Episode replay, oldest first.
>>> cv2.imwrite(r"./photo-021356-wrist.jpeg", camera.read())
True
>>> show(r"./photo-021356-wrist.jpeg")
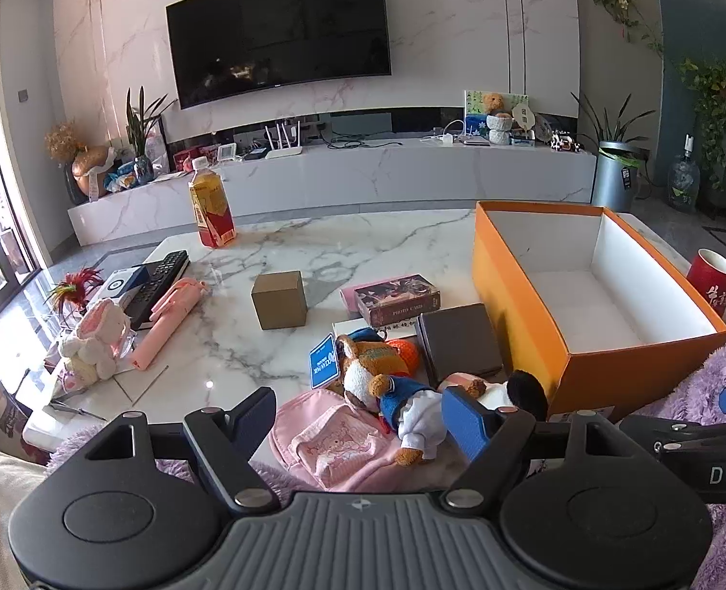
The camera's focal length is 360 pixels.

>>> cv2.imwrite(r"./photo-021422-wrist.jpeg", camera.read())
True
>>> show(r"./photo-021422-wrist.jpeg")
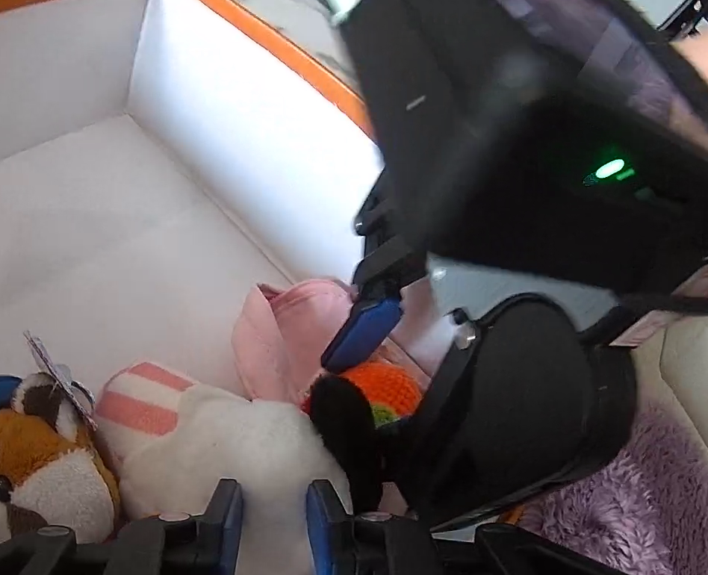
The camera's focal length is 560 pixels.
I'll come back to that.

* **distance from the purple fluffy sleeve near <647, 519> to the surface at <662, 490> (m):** 0.04
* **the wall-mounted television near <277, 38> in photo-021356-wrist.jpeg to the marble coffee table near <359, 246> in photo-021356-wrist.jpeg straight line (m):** 1.53
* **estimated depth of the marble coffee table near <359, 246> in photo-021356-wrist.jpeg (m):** 0.58
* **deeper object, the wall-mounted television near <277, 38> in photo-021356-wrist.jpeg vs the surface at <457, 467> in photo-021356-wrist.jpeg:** wall-mounted television near <277, 38> in photo-021356-wrist.jpeg
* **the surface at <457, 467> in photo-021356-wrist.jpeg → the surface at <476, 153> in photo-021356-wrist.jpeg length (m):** 1.71
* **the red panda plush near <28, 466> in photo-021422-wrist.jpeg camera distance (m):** 0.13
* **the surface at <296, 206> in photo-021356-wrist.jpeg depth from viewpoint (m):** 1.88
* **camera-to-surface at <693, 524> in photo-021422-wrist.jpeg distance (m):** 0.18
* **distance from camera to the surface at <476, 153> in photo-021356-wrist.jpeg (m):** 1.65
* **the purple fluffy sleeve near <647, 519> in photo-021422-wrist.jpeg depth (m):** 0.15
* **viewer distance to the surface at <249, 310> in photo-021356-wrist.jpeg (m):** 0.47
